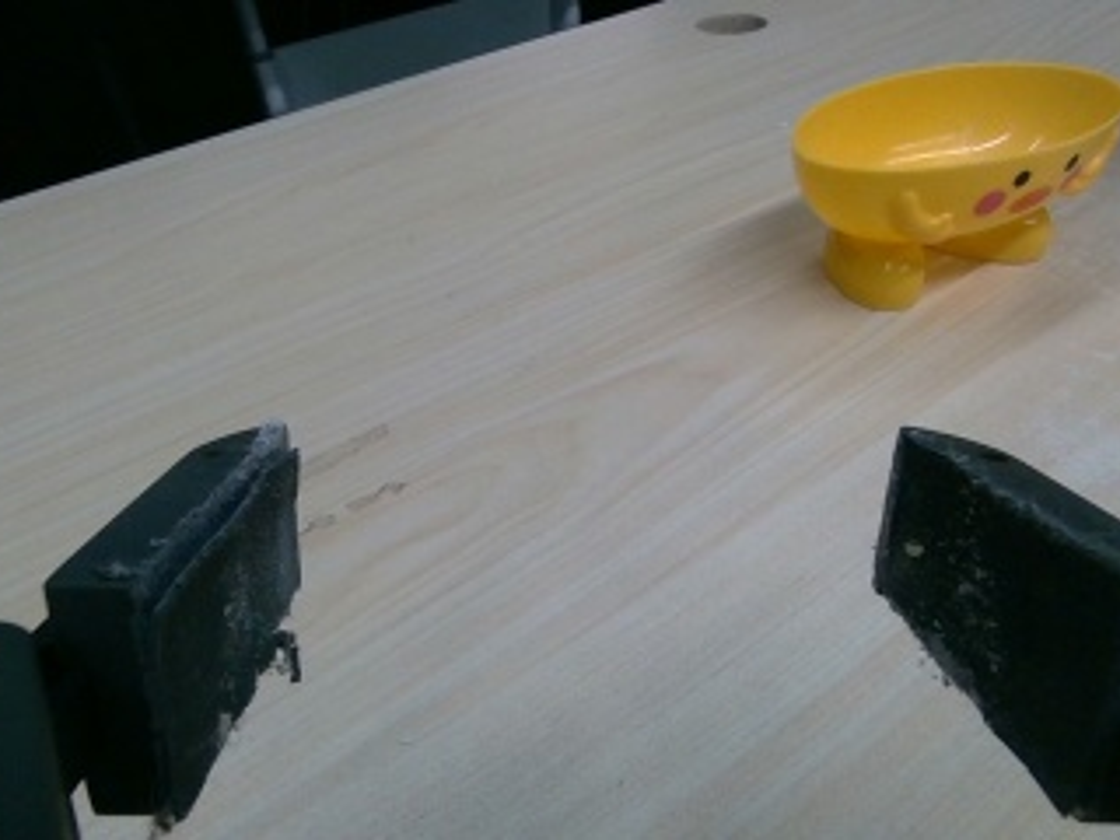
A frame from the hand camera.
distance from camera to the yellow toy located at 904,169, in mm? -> approximately 241 millimeters
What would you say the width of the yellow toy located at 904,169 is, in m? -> approximately 0.099 meters
